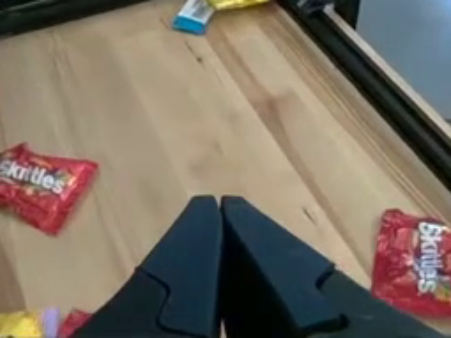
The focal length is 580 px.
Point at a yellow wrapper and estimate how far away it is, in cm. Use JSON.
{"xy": [15, 326], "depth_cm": 36.5}
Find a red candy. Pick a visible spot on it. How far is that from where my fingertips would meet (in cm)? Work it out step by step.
Where the fingertips would meet: at (225, 220), depth ≈ 10.9 cm
Red candy: at (36, 184), depth ≈ 44.2 cm
Forward = object depth − fingertip depth = 44.2 − 10.9 = 33.3 cm
Right of the fingertips ≈ -11.3 cm
Down from the fingertips ≈ 2.9 cm
Straight-line distance = √(forward² + right² + down²) = √(33.3² + (-11.3)² + 2.9²) = 35.3 cm
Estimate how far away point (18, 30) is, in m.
0.600
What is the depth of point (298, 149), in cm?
47.0
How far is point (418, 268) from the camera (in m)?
0.375
